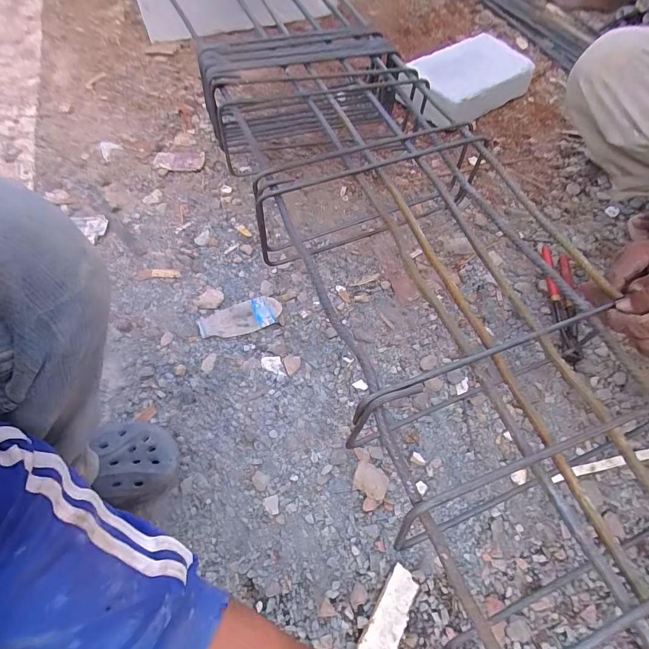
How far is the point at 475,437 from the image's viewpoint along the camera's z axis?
563mm

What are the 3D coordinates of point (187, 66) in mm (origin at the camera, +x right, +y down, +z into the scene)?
(-357, -673, 1013)

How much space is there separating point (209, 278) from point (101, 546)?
0.511 m

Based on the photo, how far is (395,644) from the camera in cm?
43.4

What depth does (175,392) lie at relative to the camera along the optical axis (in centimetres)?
58.5

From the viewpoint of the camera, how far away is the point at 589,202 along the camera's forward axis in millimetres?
826

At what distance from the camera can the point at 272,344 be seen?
0.637 m

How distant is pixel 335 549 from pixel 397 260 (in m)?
0.492

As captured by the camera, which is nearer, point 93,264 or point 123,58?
point 93,264

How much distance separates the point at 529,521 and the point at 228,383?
17.87 inches

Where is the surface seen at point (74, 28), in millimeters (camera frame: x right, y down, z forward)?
(-654, -775, 1015)

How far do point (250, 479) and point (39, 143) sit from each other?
86.1cm

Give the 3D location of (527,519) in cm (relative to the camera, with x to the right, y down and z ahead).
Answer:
(26.4, 25.3, 50.5)

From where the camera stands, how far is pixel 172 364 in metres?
0.613

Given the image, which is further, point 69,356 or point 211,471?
point 211,471

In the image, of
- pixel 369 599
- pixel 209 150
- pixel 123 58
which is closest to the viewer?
pixel 369 599

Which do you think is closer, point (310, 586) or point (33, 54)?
point (310, 586)

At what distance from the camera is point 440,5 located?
1315mm

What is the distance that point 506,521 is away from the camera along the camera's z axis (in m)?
0.503

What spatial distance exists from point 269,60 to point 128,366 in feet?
1.847

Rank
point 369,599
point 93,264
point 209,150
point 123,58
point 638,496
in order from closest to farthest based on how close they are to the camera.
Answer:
point 93,264, point 369,599, point 638,496, point 209,150, point 123,58

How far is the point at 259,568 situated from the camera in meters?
0.476

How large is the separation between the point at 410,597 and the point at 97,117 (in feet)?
3.629
